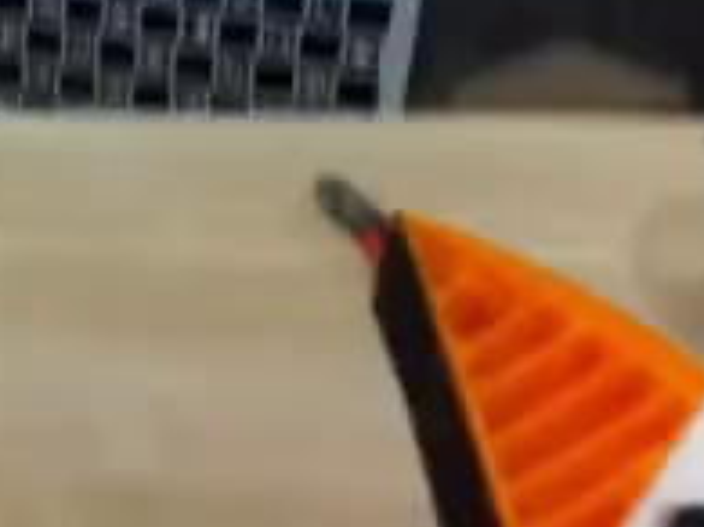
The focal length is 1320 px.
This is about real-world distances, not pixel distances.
Euclidean pixel 290,164–pixel 550,63: 5.9 ft
pixel 550,63 depth from viewpoint: 8.1 ft
closer to viewer pixel 290,164 vs pixel 373,77: pixel 290,164
camera range to pixel 644,221: 2.3 ft
